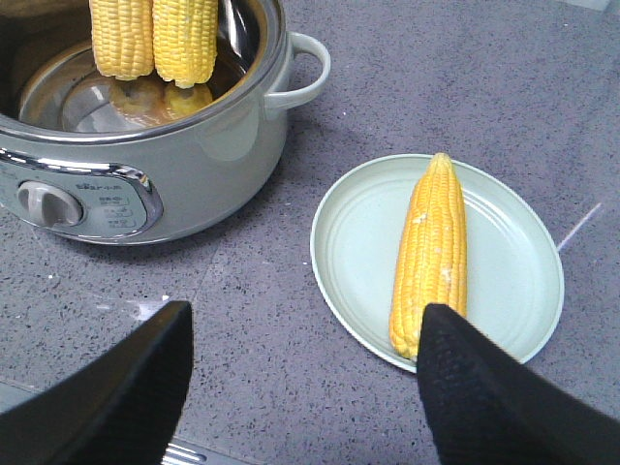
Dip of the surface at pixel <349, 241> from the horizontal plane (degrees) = 9
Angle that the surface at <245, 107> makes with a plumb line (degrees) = 7
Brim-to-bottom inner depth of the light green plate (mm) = 21
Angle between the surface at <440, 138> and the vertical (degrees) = 90
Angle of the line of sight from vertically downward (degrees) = 32
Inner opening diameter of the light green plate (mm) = 185
